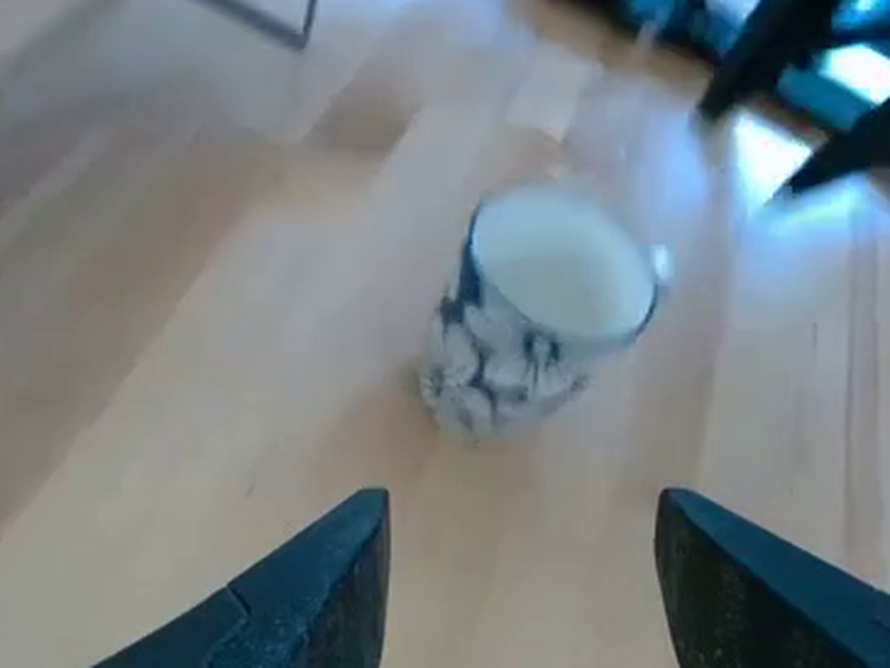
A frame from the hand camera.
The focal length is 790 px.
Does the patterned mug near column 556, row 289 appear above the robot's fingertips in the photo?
Yes
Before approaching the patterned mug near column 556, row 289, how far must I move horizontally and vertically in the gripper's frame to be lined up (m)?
Right 0.035 meters / down 0.024 meters
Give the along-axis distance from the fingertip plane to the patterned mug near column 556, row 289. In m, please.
0.234 meters
